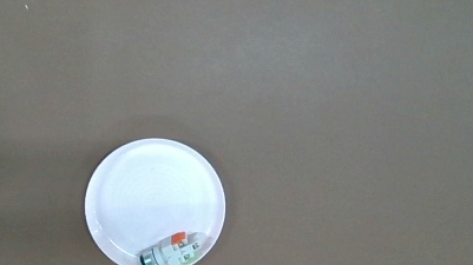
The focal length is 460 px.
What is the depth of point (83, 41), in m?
0.58
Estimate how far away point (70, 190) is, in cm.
61.1
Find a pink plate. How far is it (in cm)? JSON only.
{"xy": [155, 207], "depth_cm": 61.5}
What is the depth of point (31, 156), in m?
0.60
